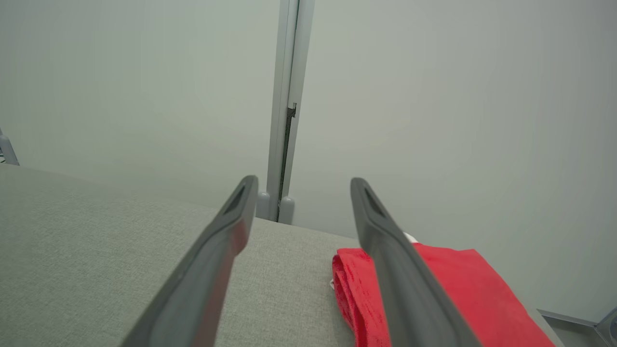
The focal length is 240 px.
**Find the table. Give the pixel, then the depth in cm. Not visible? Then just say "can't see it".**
96,250, 27 cm

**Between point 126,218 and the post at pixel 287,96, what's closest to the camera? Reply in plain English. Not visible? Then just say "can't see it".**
Checking point 126,218 against the post at pixel 287,96, the one with less depth is point 126,218.

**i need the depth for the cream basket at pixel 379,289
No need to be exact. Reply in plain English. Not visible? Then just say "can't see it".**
can't see it

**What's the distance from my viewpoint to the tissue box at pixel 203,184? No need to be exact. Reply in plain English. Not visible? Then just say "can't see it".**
can't see it

